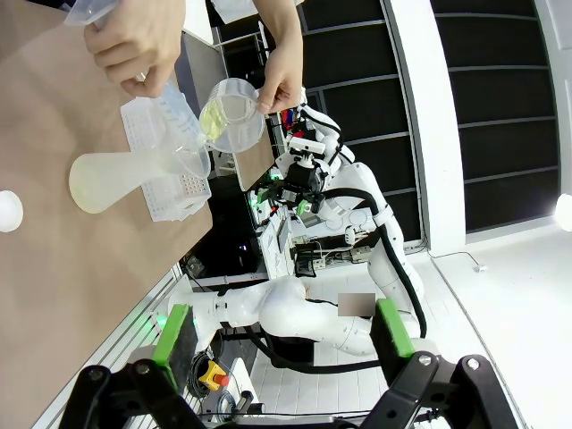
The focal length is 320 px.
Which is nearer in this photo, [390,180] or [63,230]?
[63,230]

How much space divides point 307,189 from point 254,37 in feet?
14.985

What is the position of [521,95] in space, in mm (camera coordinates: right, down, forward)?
(3858, -2040, 3989)

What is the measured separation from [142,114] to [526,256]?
16.746ft

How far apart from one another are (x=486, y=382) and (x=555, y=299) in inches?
167.23

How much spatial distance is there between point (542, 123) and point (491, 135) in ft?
3.810

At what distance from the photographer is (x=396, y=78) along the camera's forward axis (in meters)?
4.491

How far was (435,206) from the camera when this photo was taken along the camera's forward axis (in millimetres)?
4667

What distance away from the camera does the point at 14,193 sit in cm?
32.0

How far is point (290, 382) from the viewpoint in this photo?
9.965 feet

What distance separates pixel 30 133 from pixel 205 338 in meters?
0.724

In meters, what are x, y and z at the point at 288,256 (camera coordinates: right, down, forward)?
(0.027, 0.306, 2.680)

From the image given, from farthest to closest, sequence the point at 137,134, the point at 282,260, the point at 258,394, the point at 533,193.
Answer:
the point at 533,193, the point at 258,394, the point at 282,260, the point at 137,134

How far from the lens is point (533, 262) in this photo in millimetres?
3638

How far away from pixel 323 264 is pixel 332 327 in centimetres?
430.2

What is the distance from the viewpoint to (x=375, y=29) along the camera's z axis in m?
4.289

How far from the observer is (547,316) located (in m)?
2.614

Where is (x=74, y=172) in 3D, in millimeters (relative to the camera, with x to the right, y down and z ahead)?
(-347, -79, 451)

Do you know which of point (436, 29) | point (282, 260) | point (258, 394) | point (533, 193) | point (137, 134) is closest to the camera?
point (137, 134)

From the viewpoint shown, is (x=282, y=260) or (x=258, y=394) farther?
(x=258, y=394)

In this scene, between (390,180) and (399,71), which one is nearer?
(399,71)

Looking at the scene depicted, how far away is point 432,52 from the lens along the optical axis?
400.7 cm

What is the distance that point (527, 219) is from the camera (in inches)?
180.56
